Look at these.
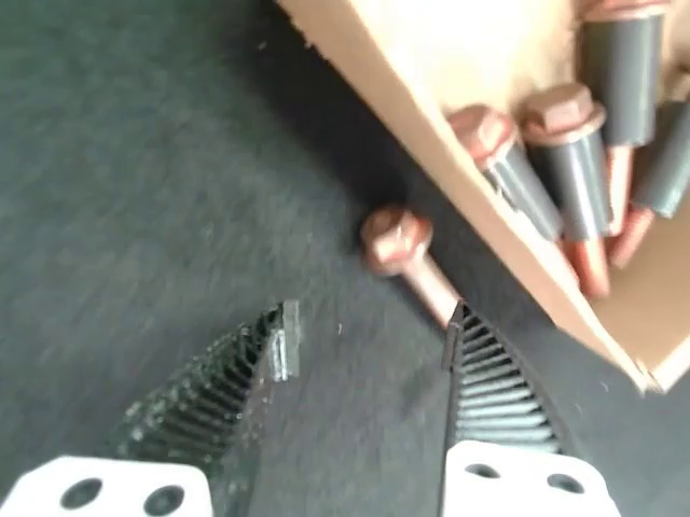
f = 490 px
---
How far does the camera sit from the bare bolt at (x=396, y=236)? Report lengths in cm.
approx. 13.7 cm
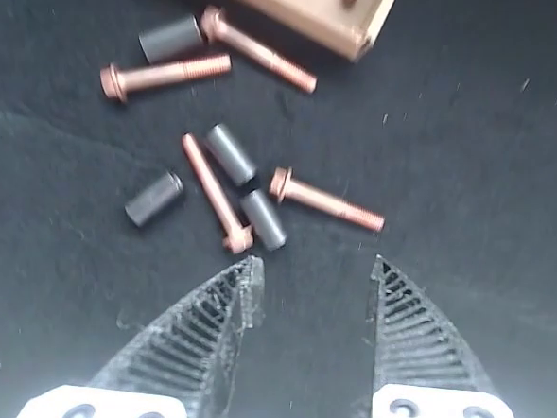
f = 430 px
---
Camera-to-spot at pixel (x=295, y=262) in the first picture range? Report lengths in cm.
approx. 13.7 cm
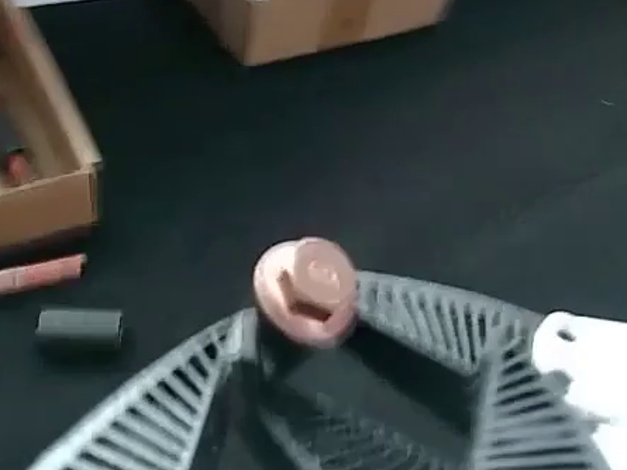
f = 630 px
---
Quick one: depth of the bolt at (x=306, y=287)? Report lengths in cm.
approx. 12.9 cm
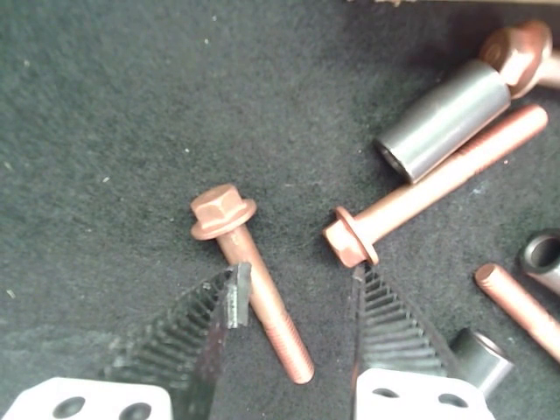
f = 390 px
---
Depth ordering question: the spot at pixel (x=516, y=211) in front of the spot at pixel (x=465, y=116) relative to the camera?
no
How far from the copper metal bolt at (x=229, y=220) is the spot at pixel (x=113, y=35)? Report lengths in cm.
approx. 5.9 cm
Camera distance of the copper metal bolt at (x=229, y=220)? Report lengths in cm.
approx. 11.3 cm
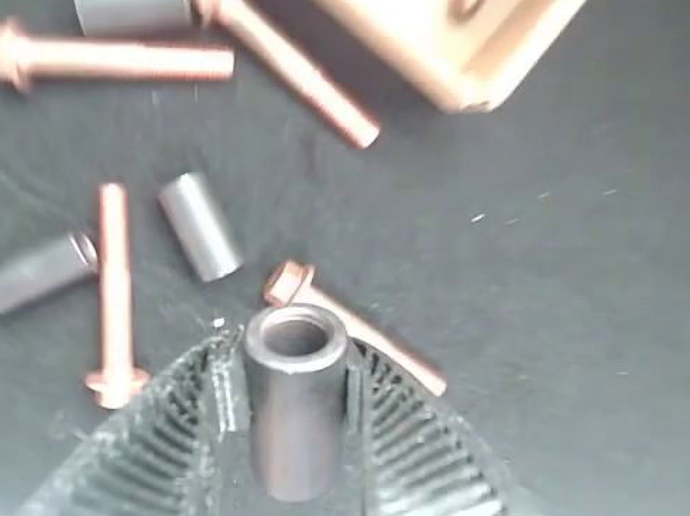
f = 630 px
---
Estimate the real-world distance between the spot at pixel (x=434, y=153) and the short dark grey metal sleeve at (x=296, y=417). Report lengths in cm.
approx. 13.2 cm
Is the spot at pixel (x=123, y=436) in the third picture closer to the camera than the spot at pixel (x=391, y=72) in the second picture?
yes
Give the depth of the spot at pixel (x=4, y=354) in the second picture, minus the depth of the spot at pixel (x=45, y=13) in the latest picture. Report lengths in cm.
7.2 cm
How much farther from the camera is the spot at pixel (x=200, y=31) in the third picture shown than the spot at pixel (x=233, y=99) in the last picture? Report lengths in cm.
23.6 cm
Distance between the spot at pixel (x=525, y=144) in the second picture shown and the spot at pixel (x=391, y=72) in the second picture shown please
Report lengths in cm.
approx. 9.7 cm
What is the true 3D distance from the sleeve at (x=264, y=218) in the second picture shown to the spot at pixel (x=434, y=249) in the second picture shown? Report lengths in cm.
approx. 11.2 cm
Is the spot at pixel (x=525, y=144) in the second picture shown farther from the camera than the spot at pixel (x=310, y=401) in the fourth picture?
yes
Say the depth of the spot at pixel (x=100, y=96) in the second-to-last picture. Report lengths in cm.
approx. 11.1 cm
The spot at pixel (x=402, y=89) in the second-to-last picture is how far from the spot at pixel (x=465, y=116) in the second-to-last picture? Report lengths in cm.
approx. 1.9 cm
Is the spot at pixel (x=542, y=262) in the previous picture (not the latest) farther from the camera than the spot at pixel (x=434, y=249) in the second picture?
no
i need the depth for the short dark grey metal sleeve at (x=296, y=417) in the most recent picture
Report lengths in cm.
approx. 12.3 cm
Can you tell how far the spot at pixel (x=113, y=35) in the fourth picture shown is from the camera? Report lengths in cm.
approx. 10.6 cm
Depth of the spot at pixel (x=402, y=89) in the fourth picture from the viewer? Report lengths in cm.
approx. 11.3 cm
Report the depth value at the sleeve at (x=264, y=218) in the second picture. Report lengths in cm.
approx. 25.9 cm
